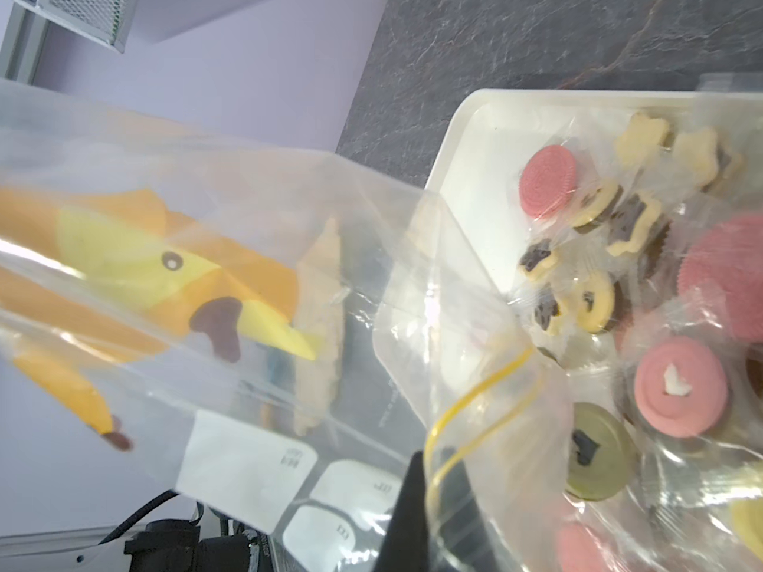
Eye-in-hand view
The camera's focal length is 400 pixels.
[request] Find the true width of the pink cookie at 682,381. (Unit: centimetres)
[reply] 3.0 centimetres
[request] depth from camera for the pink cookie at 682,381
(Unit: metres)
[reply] 0.134 metres
